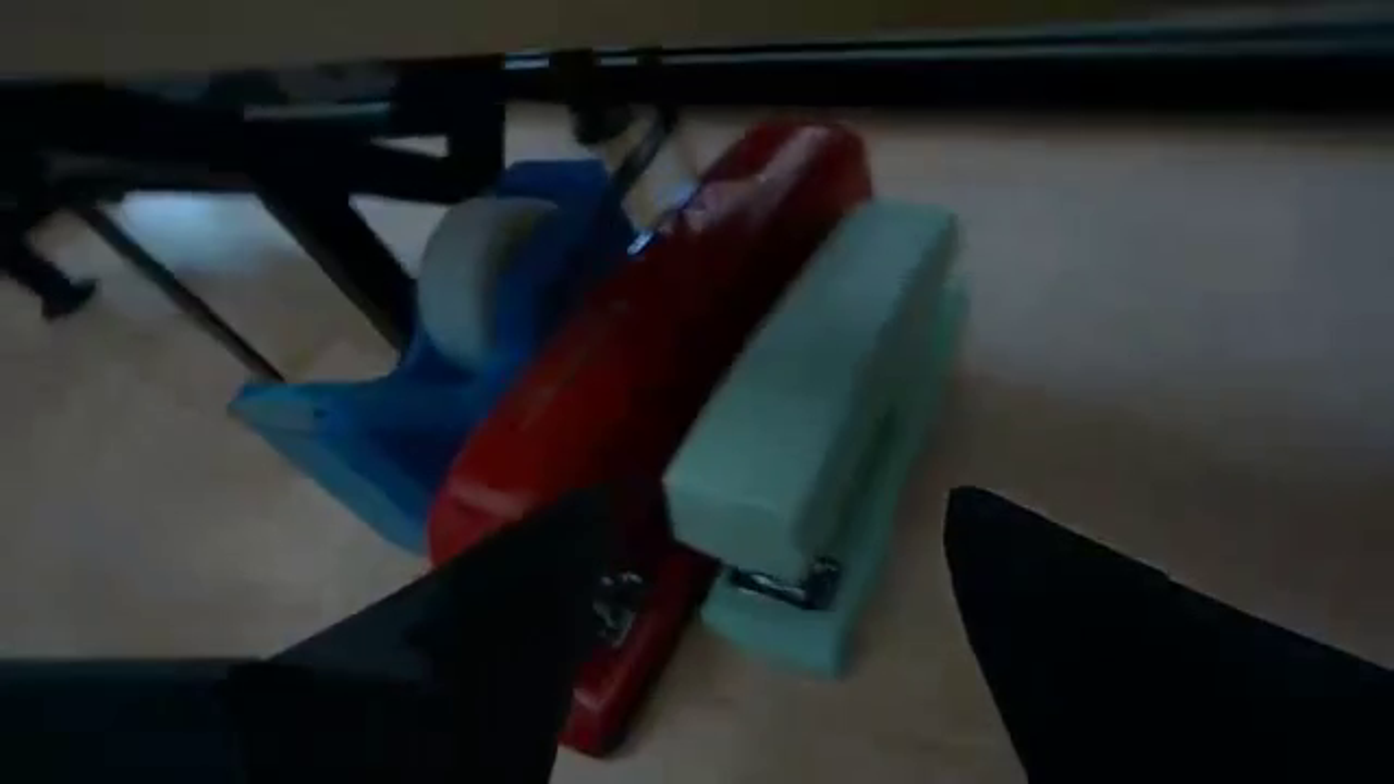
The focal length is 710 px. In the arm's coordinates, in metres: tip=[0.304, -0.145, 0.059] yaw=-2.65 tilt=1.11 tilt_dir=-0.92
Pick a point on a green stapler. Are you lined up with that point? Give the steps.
Green stapler: at (817, 445)
Going straight down, the gripper lands at: (826, 643)
Error right in the picture ≈ 0.009 m
Error up in the picture ≈ 0.018 m
Picture right, in the arm's axes = (cos(yaw), sin(yaw)) = (cos(-2.65), sin(-2.65)) = (-0.882, -0.472)
Picture up, in the arm's axes = (-sin(yaw), cos(yaw)) = (0.472, -0.882)
Move = error right · picture right + error up · picture up = 0.009 · (-0.882, -0.472) + 0.018 · (0.472, -0.882) = (0.001, -0.020) m
Target = tip + move = (0.304, -0.145) + (0.001, -0.020) = (0.305, -0.165) m
Length of the move = √(0.001² + (-0.020)²) = 0.02002 m
Lined up (within 0.02 m)? 0.02002 ≥ 0.02, so no
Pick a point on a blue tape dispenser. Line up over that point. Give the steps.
Blue tape dispenser: at (425, 382)
Going straight down, the gripper lands at: (826, 643)
Error right in the picture ≈ -0.090 m
Error up in the picture ≈ 0.065 m
Picture right, in the arm's axes = (cos(yaw), sin(yaw)) = (cos(-2.65), sin(-2.65)) = (-0.882, -0.472)
Picture up, in the arm's axes = (-sin(yaw), cos(yaw)) = (0.472, -0.882)
Move = error right · picture right + error up · picture up = -0.090 · (-0.882, -0.472) + 0.065 · (0.472, -0.882) = (0.110, -0.015) m
Target = tip + move = (0.304, -0.145) + (0.110, -0.015) = (0.414, -0.160) m
Length of the move = √(0.110² + (-0.015)²) = 0.111 m
Already lined up (within 0.02 m)? 0.111 ≥ 0.02, so no
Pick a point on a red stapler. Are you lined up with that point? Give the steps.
Red stapler: at (652, 403)
Going straight down, the gripper lands at: (826, 643)
Error right in the picture ≈ -0.024 m
Error up in the picture ≈ 0.039 m
Picture right, in the arm's axes = (cos(yaw), sin(yaw)) = (cos(-2.65), sin(-2.65)) = (-0.882, -0.472)
Picture up, in the arm's axes = (-sin(yaw), cos(yaw)) = (0.472, -0.882)
Move = error right · picture right + error up · picture up = -0.024 · (-0.882, -0.472) + 0.039 · (0.472, -0.882) = (0.040, -0.023) m
Target = tip + move = (0.304, -0.145) + (0.040, -0.023) = (0.344, -0.168) m
Length of the move = √(0.040² + (-0.023)²) = 0.046 m
Lined up (within 0.02 m)? 0.046 ≥ 0.02, so no
